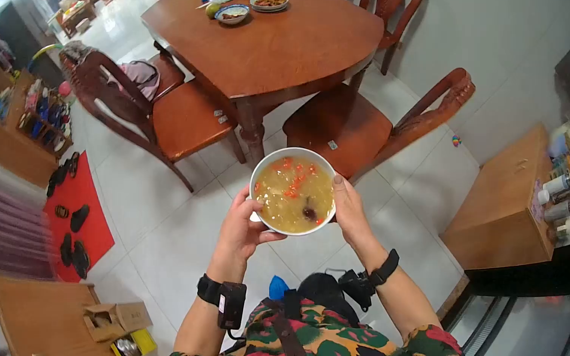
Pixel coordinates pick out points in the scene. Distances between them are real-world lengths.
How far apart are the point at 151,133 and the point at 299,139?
0.799 m

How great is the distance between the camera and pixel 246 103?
2.566ft

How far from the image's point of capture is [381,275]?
0.322 m

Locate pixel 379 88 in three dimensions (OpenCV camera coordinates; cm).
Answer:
(80.1, -77.2, 175.1)

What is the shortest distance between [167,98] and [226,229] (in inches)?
43.51

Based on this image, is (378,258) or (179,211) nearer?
(378,258)

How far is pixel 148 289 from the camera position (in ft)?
3.703

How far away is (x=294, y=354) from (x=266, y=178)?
28.0 cm

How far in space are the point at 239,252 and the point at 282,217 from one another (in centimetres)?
9.3

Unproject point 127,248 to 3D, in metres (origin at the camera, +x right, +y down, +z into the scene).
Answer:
(-1.037, 0.450, 1.214)

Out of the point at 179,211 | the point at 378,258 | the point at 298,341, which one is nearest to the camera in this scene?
the point at 298,341

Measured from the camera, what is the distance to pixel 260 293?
1189 millimetres

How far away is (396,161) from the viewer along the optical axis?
1.476m

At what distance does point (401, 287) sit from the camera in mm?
299

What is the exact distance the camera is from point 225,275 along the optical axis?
1.019 ft

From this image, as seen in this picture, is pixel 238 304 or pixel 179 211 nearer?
pixel 238 304

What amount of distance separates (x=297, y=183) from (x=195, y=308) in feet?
0.872

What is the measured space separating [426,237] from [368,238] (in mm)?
1181

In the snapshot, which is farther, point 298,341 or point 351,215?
point 351,215

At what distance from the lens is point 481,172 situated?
149.0cm

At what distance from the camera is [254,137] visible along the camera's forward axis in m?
0.934

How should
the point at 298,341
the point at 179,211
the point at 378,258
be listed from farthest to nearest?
1. the point at 179,211
2. the point at 378,258
3. the point at 298,341

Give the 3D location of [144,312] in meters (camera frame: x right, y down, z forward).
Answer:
(-0.871, 0.809, 1.046)
